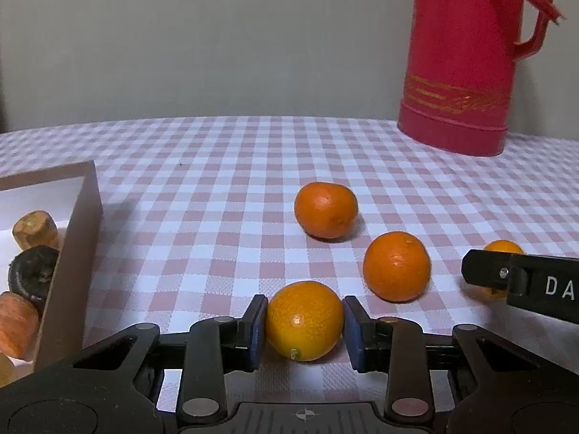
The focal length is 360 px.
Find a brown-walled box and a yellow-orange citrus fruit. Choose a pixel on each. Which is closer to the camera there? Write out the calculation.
Brown-walled box: pixel (72, 260), depth ≈ 15.4 cm
Yellow-orange citrus fruit: pixel (304, 320), depth ≈ 13.1 cm
Compare the depths: 13.1 < 15.4
Closer: yellow-orange citrus fruit
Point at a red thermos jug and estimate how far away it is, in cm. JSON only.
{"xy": [467, 31], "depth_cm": 33.0}
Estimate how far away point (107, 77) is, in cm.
46.0
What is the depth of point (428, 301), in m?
0.190
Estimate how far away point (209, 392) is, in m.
0.066
